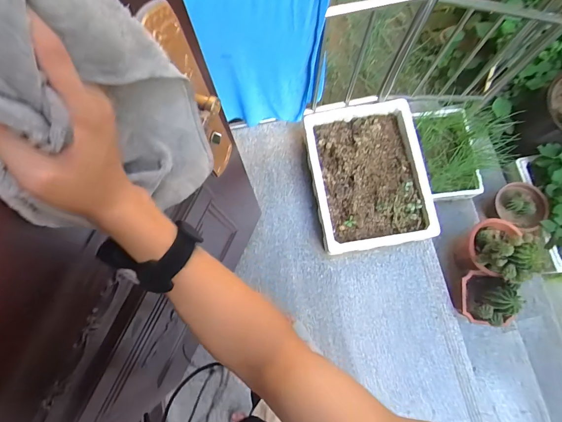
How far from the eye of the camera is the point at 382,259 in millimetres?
1393

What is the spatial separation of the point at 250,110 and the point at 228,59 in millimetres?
306

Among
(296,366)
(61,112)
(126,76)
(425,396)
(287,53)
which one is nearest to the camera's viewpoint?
(61,112)

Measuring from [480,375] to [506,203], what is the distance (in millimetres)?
746

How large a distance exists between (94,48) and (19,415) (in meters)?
0.440

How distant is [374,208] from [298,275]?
0.415m

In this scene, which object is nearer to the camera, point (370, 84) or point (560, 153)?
point (560, 153)

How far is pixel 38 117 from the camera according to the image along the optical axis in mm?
192

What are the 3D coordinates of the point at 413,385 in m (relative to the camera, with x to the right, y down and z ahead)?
(0.513, 0.676, 1.290)

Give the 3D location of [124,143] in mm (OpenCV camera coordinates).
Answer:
(-144, -62, 305)

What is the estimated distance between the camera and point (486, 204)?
1.567 m

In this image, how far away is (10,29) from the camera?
0.166 meters

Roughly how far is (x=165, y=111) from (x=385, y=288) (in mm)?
1222

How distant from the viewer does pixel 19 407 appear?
39.2 cm

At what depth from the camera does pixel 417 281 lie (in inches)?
53.64

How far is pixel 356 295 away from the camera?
1.373 metres

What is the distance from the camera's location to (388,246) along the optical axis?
1.374m

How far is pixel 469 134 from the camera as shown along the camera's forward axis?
1.435 m

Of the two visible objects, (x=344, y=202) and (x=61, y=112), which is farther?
(x=344, y=202)

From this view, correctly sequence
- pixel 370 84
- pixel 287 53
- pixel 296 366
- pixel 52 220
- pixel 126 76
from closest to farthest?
pixel 126 76
pixel 52 220
pixel 296 366
pixel 287 53
pixel 370 84

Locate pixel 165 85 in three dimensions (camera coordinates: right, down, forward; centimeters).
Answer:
(-12.4, -13.6, 36.0)

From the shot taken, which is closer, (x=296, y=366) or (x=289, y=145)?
(x=296, y=366)

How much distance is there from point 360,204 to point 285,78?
21.80 inches
